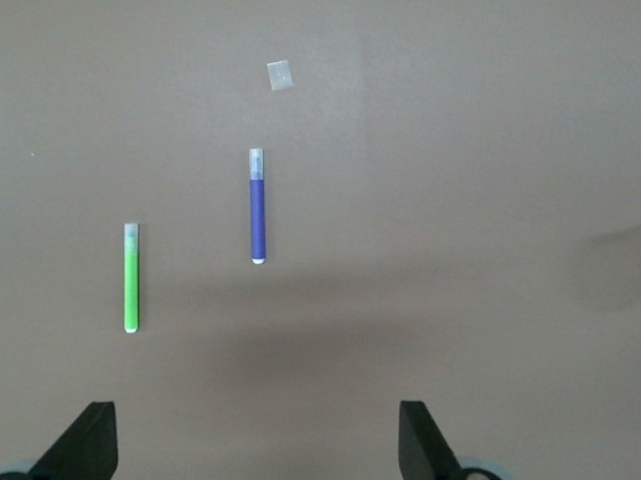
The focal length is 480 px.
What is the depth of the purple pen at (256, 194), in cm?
55.5
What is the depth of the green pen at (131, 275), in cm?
58.7
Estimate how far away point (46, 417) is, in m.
0.611
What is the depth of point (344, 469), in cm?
60.8
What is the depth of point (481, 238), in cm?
55.2
